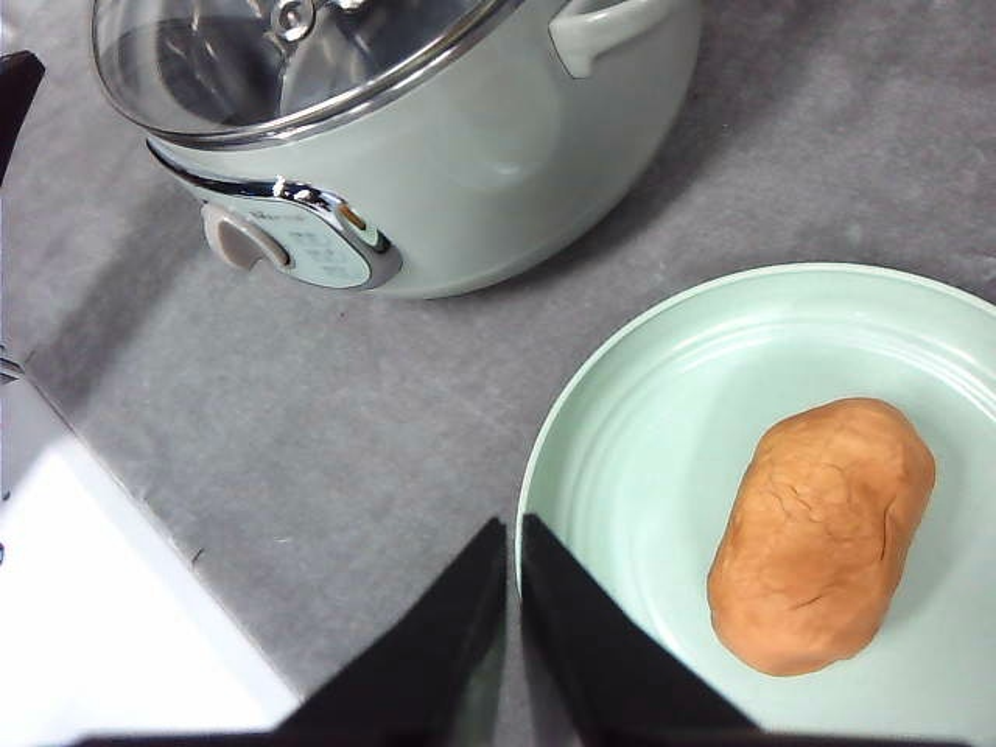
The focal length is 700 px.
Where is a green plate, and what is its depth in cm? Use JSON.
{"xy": [654, 405], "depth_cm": 28.5}
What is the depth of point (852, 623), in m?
0.198
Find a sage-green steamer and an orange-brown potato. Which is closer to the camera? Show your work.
Sage-green steamer: pixel (453, 173), depth: about 25.4 cm
Orange-brown potato: pixel (824, 534), depth: about 20.1 cm
Depths: 20.1 < 25.4
Answer: orange-brown potato
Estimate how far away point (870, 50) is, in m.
0.315
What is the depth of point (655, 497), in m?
0.276
